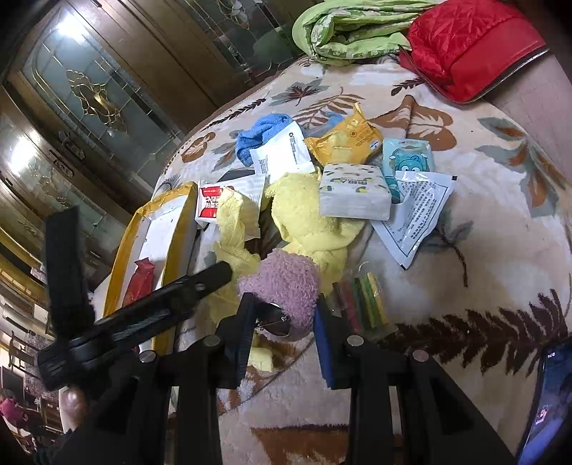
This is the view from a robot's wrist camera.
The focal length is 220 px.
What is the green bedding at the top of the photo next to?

It is next to a puffy red item.

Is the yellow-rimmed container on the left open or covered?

It is open at the top.

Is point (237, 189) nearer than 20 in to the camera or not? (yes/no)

Yes.

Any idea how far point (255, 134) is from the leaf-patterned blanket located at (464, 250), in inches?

11.1 in.

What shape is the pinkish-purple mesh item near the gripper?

It is roughly round, like a ruffled ball.

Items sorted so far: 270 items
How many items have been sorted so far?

270 items have been sorted so far.

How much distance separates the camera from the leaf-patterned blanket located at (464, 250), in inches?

5.1 in.

